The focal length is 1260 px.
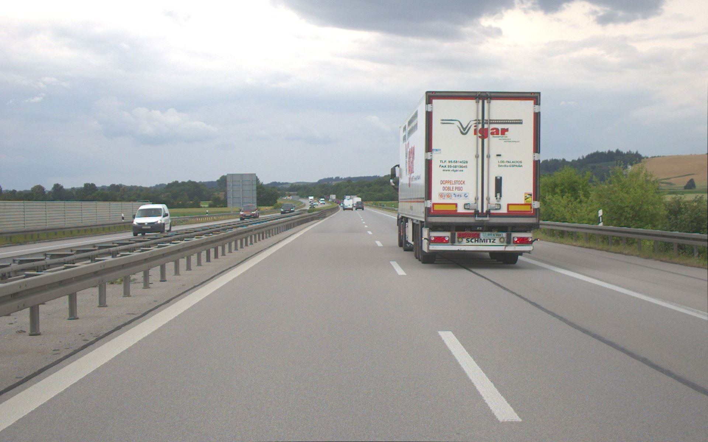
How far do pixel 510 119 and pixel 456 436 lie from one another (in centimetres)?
1975

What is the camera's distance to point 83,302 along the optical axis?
16536 mm

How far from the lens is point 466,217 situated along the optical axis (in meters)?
27.4

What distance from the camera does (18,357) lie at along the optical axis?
12.2 meters

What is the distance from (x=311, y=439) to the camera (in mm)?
8006

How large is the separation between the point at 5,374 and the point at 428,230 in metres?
23.2

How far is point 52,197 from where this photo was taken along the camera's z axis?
7437 cm

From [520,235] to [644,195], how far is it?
2089cm

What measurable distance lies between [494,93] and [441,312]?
35.9 ft

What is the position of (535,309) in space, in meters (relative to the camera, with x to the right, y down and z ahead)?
(2.55, 1.28, 17.54)

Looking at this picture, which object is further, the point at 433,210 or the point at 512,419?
the point at 433,210

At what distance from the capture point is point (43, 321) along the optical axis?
633 inches

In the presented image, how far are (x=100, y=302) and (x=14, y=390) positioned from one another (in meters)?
8.67

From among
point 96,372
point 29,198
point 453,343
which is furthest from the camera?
point 29,198

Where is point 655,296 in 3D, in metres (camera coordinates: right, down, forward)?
(4.80, 1.25, 19.96)

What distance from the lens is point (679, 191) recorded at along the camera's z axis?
48030 mm

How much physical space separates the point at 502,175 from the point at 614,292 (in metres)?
6.77

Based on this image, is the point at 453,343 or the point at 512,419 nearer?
the point at 512,419

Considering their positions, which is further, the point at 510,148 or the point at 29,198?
the point at 29,198

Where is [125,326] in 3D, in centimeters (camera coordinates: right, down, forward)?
(-269, 130, 1501)

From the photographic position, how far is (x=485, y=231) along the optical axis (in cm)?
2766

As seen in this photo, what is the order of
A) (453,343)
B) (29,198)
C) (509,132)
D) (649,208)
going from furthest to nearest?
(29,198) > (649,208) > (509,132) > (453,343)

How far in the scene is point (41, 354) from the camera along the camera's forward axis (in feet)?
40.6
